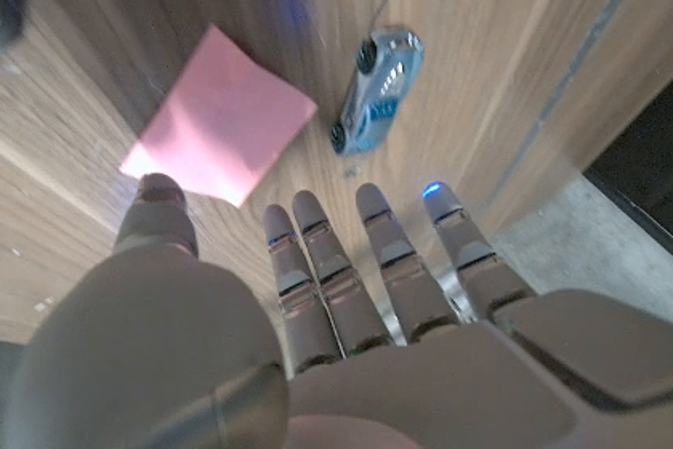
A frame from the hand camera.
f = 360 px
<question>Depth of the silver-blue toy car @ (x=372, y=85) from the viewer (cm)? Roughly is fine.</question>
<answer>Around 18 cm</answer>
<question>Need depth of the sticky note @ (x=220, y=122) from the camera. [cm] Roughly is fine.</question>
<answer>Around 18 cm</answer>
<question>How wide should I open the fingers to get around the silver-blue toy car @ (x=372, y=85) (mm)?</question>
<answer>Around 31 mm</answer>
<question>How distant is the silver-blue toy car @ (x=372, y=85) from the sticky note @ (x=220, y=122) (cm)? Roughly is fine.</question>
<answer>Around 8 cm</answer>
